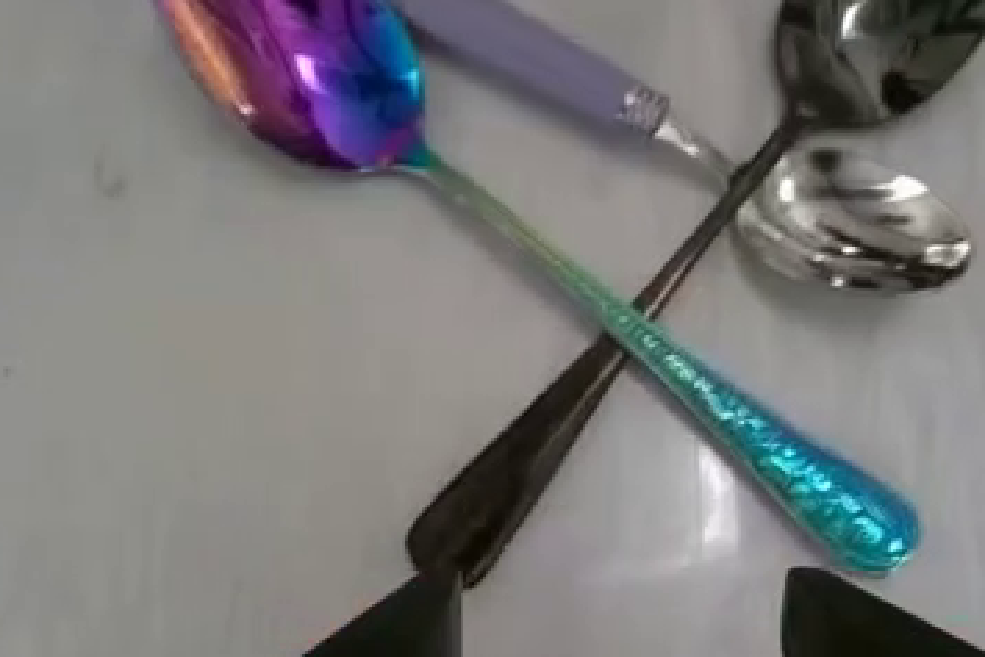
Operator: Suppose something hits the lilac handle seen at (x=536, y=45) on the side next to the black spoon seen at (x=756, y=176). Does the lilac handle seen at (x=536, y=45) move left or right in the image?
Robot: Left.
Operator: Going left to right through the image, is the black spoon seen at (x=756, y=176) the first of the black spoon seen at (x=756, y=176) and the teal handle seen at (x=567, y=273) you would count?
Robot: No.
